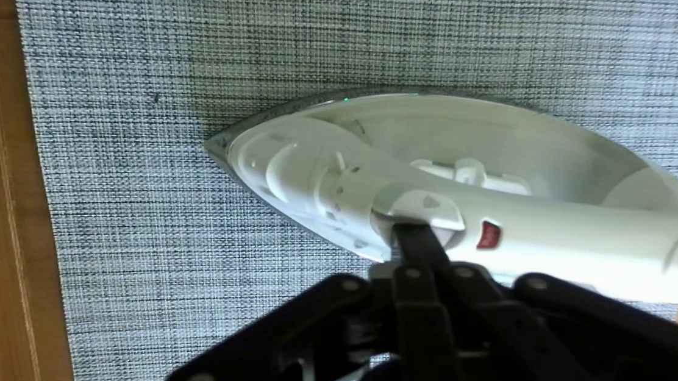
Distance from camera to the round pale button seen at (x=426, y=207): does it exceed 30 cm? no
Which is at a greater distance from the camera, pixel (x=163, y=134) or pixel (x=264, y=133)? I'd go with pixel (x=163, y=134).
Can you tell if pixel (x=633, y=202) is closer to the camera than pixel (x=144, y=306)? yes
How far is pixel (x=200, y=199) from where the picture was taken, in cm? Maybe 27.6 cm.
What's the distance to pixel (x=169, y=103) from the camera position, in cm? Roughly 26.1 cm from the viewpoint.
